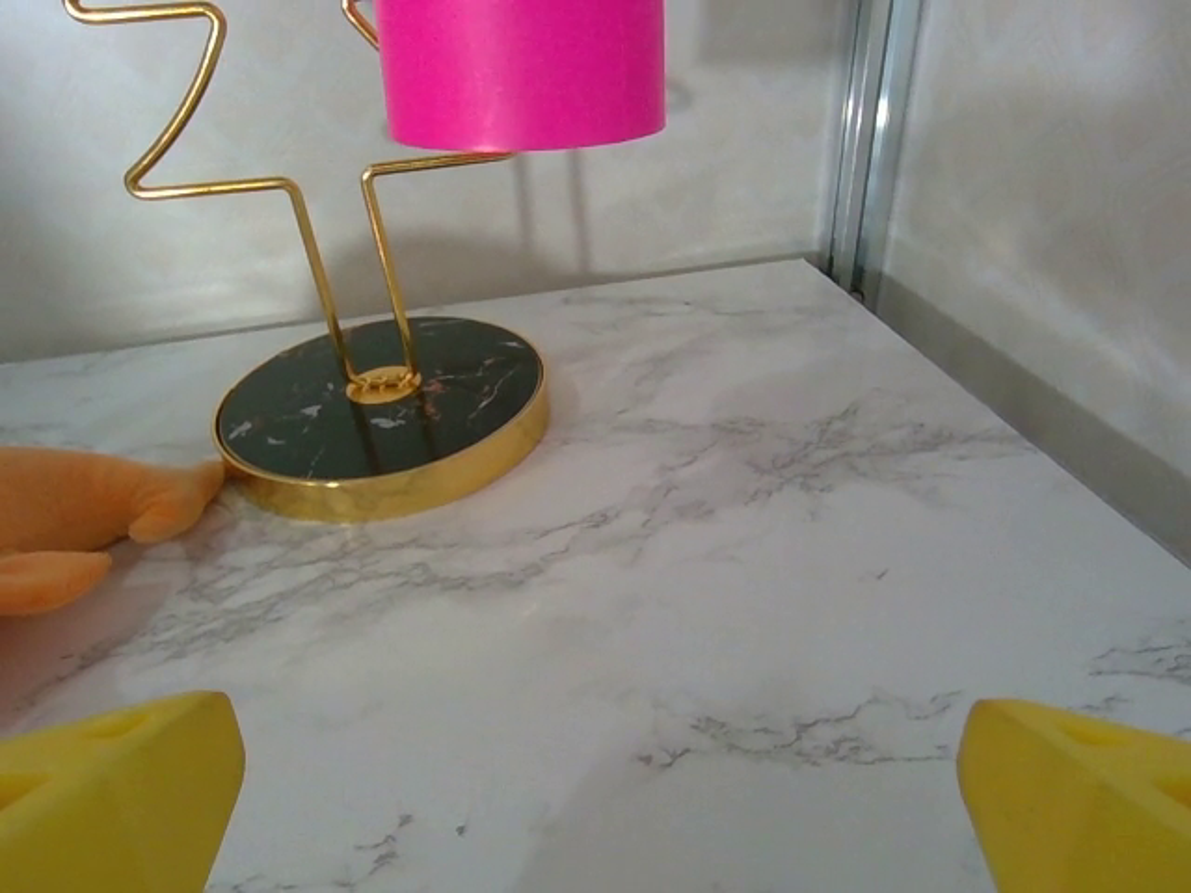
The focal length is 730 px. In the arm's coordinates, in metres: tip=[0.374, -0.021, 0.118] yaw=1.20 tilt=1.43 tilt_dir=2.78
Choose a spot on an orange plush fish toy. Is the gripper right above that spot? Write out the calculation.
Orange plush fish toy: pixel (67, 503)
Where the gripper would land: below the picture
Error right in the picture ≈ -0.204 m
Error up in the picture ≈ 0.155 m
Picture right, in the arm's axes = (cos(yaw), sin(yaw)) = (cos(1.20), sin(1.20)) = (0.362, 0.932)
Picture up, in the arm's axes = (-sin(yaw), cos(yaw)) = (-0.932, 0.362)
Move = error right × picture right + error up × picture up = -0.204 × (0.362, 0.932) + 0.155 × (-0.932, 0.362) = (-0.218, -0.134) m
Target = tip + move = (0.374, -0.021) + (-0.218, -0.134) = (0.156, -0.155) m
Length of the move = √((-0.218)² + (-0.134)²) = 0.256 m
Lined up (within 0.02 m)? 0.256 ≥ 0.02, so no
